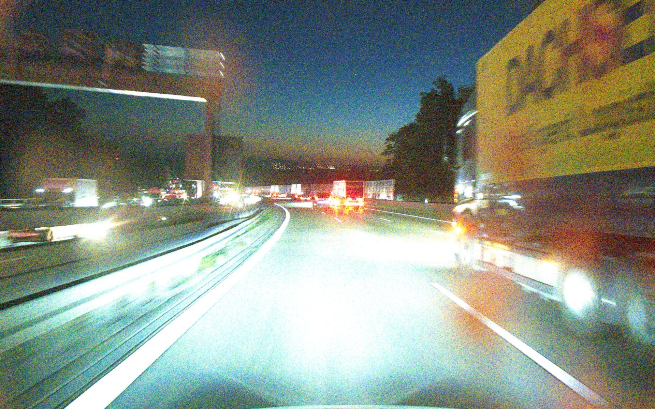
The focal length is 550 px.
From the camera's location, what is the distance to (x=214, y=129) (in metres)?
21.4

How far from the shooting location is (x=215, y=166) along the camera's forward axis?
2240 cm

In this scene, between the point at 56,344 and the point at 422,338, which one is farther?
the point at 422,338

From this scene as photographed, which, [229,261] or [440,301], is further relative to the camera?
[229,261]

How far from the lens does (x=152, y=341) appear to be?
5.98 m

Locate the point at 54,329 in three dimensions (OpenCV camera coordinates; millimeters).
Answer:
(-2438, 1067, 4824)

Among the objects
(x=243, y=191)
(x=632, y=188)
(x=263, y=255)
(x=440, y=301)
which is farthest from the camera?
(x=243, y=191)

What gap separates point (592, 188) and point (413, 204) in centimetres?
6130

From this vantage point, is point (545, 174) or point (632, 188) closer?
point (632, 188)

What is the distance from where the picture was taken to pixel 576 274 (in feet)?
21.5

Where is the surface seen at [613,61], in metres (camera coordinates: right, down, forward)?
(2.80, -1.33, 5.49)

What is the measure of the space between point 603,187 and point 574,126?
975 millimetres

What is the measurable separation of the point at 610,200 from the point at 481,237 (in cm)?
455

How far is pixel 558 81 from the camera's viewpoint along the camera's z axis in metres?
6.74

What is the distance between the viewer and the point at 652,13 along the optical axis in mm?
4864

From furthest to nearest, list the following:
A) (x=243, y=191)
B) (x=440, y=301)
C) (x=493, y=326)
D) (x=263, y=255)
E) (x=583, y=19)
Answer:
(x=243, y=191) > (x=263, y=255) > (x=440, y=301) > (x=493, y=326) > (x=583, y=19)

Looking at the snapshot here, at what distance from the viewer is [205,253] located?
11.4 m

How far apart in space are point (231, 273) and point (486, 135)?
5.89m

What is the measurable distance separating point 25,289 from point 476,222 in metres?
8.07

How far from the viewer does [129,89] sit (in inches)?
831

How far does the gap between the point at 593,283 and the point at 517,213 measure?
2165 mm

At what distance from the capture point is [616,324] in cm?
554

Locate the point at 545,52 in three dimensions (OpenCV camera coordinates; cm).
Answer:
(277, -184, 717)
